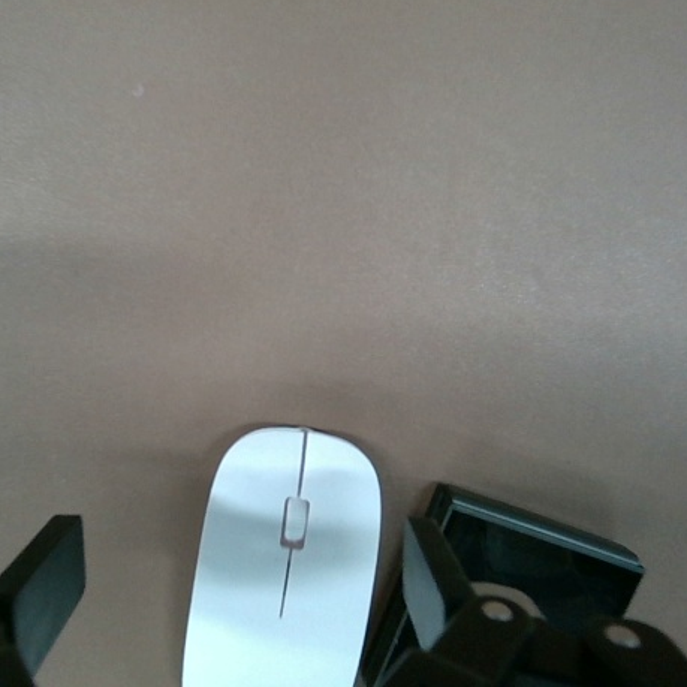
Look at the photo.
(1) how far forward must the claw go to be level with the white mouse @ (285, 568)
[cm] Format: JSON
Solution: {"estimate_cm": 1.2}
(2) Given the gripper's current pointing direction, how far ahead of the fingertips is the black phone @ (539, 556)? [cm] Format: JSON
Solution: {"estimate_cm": 2.5}
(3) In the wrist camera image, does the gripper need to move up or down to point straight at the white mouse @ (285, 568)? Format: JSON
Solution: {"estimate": "down"}
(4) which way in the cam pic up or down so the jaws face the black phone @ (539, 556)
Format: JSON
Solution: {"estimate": "down"}
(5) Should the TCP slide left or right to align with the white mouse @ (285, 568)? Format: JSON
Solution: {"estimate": "right"}
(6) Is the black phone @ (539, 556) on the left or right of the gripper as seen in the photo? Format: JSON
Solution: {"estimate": "right"}
